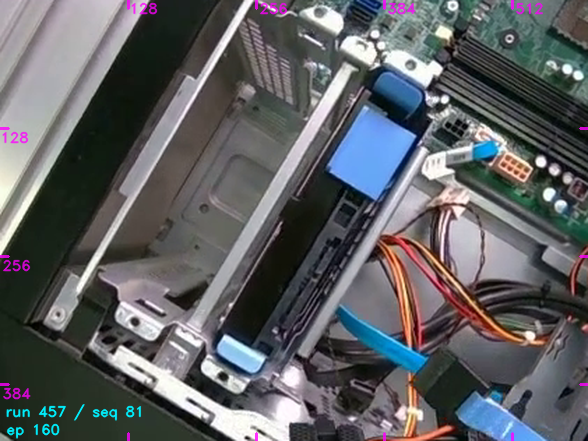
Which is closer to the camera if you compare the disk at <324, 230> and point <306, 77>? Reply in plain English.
That's the disk at <324, 230>.
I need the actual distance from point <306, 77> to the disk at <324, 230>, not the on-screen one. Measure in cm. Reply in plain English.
It comes to 8.8 cm.
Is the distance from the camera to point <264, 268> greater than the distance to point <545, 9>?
No
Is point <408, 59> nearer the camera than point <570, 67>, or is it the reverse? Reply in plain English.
Going with point <408, 59>.
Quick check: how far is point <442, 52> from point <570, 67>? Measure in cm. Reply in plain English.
Around 8.0 cm, point to point.
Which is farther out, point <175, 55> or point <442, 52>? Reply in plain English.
I think point <442, 52>.
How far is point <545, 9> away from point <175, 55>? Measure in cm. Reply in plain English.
~25.7 cm
